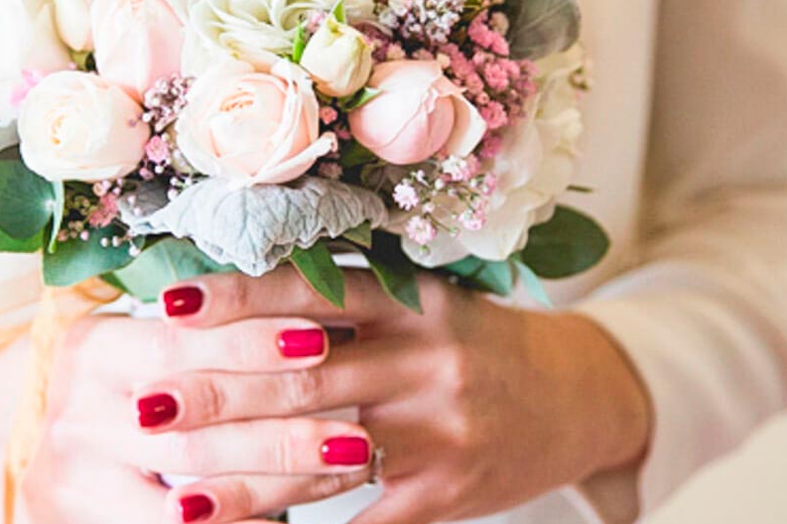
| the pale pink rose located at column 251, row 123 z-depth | 64 cm |
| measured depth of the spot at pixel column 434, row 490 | 78 cm |
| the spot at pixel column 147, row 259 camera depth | 73 cm |
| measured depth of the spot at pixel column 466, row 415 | 78 cm |
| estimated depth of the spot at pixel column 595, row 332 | 87 cm |
